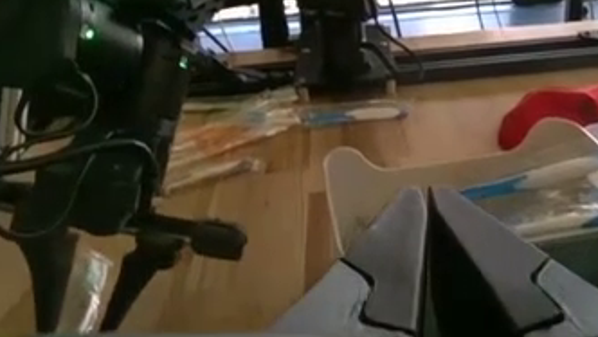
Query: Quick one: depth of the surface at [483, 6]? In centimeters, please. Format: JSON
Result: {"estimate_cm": 331.5}
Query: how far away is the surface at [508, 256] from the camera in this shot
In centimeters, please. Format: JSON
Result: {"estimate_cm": 7.3}
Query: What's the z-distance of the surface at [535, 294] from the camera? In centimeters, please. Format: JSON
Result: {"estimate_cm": 6.4}
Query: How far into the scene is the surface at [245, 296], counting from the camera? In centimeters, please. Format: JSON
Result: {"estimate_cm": 43.1}
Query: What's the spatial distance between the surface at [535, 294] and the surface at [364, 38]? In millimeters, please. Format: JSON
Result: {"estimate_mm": 674}
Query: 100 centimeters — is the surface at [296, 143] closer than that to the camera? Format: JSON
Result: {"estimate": true}
